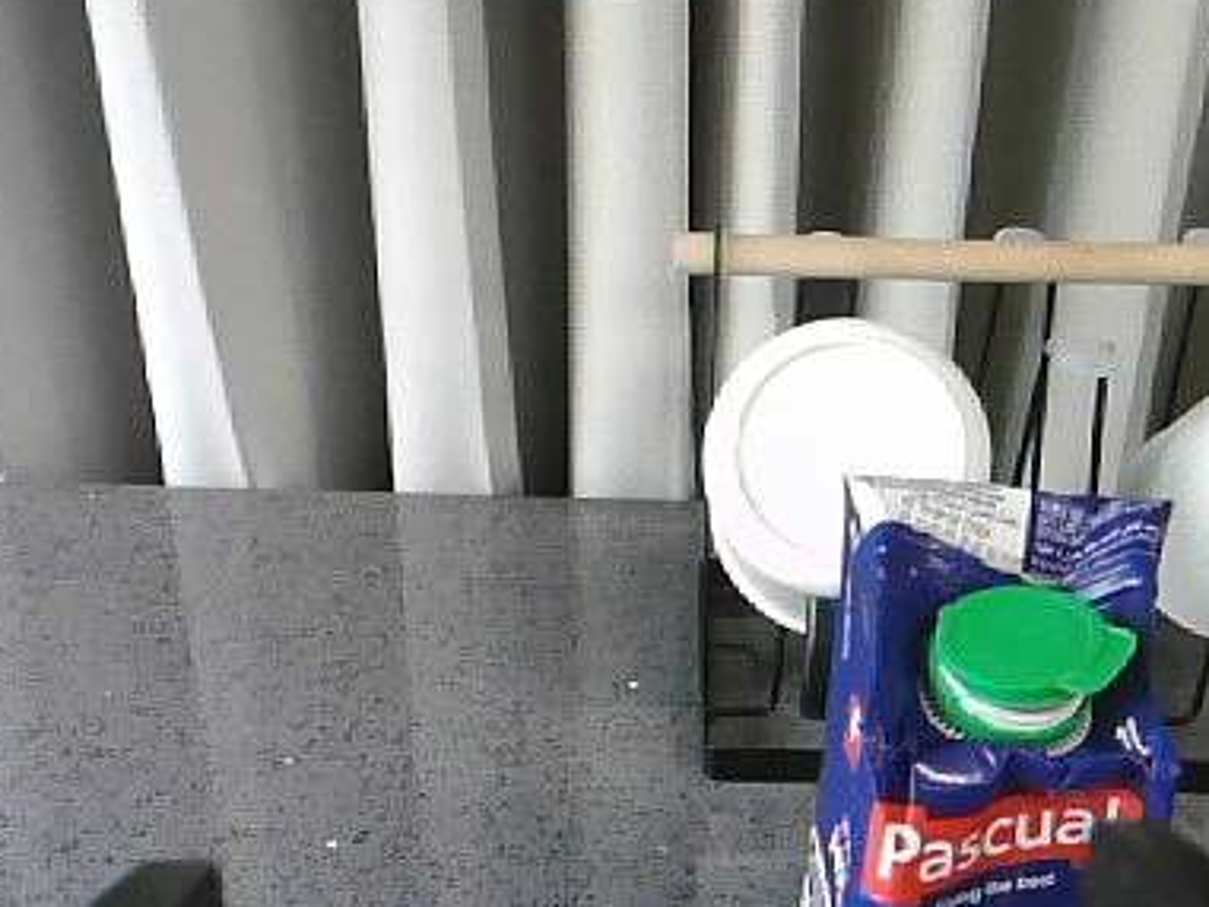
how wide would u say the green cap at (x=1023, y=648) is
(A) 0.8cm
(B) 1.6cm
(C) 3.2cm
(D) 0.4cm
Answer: (C) 3.2cm
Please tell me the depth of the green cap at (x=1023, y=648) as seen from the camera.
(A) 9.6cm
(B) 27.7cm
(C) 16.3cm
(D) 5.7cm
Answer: (B) 27.7cm
